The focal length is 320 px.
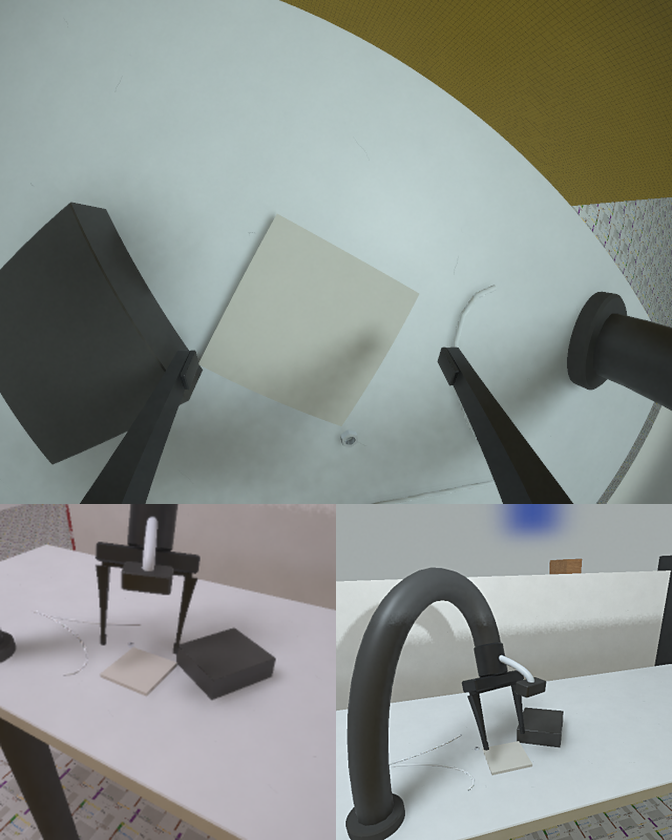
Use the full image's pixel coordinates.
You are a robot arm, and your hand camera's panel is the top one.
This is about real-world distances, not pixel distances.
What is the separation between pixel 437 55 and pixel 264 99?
540mm

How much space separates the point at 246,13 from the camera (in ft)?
0.494

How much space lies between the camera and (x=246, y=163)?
0.509ft

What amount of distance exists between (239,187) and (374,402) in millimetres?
146

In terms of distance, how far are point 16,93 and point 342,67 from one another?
22.5cm

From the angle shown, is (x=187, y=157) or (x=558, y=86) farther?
(x=558, y=86)

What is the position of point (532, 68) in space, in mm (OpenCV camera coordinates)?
(359, -319, 425)

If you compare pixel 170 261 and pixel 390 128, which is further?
pixel 390 128

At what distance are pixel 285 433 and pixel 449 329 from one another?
118 millimetres

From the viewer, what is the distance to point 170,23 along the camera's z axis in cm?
14.0

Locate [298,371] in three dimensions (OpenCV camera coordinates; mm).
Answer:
(-19, 63, 158)

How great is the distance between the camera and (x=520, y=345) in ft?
0.660

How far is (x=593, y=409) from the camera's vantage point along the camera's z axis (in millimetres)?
239

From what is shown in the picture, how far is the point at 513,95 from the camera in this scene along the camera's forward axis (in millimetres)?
514

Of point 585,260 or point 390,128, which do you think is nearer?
point 390,128

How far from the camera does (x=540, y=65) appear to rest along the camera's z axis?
0.406 meters

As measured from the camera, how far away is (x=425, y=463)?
18.8 cm

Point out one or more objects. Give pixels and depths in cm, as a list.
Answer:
- nut [351, 441]: 17.2 cm
- box [72, 334]: 10.3 cm
- tile [308, 324]: 15.9 cm
